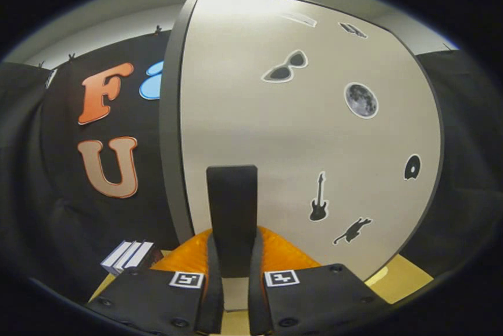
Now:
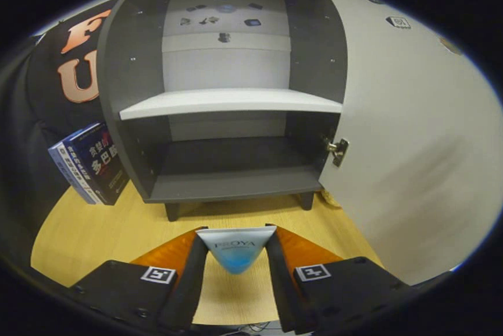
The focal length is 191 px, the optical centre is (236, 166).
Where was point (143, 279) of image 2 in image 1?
on the gripper
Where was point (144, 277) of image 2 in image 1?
on the gripper
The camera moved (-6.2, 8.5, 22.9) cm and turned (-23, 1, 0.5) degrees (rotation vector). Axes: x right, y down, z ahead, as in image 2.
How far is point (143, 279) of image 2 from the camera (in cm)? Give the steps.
Same point in image 1: it moves with the camera, so can't triangulate
Estimated depth ≈ 6.5 cm
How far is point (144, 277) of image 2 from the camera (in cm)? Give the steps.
Same point in image 1: it moves with the camera, so can't triangulate
Estimated depth ≈ 6.7 cm
